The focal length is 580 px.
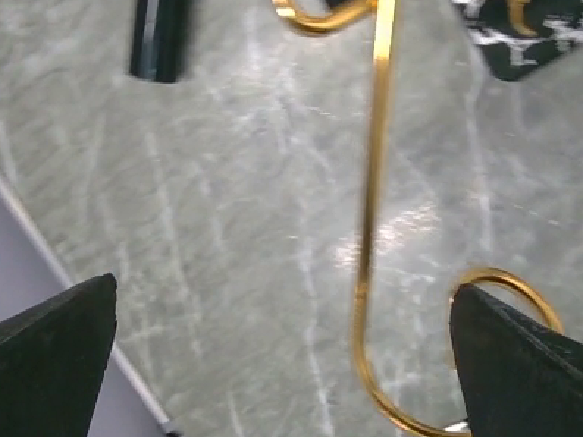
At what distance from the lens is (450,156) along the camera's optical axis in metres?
0.391

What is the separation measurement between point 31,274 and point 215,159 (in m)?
0.207

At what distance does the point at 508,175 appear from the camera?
0.386 meters

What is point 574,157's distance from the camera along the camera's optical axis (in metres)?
0.374

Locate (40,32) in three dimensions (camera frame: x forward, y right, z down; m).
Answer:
(0.426, -0.185, -0.137)

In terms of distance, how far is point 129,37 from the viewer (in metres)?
0.413

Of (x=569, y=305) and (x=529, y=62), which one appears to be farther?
(x=569, y=305)

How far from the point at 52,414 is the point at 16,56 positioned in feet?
1.297

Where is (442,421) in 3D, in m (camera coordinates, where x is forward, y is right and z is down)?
(0.452, 0.120, 0.162)

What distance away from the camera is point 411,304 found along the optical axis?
0.428 metres

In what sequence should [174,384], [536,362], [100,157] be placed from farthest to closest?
[174,384] > [100,157] > [536,362]

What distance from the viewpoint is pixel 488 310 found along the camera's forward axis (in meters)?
0.118

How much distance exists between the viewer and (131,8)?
0.407 meters

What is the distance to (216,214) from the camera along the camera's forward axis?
0.440 m

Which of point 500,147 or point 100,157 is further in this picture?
point 100,157

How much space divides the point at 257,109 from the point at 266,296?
145mm

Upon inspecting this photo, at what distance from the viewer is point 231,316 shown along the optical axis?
46.4 cm

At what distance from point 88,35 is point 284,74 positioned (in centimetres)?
14.7

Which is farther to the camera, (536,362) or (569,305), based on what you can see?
(569,305)

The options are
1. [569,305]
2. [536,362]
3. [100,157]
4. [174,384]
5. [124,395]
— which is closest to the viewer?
[536,362]

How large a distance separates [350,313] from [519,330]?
13.39 inches

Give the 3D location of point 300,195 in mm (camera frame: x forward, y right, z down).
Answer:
(421, 7, -17)

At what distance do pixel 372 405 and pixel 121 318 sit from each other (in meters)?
0.220
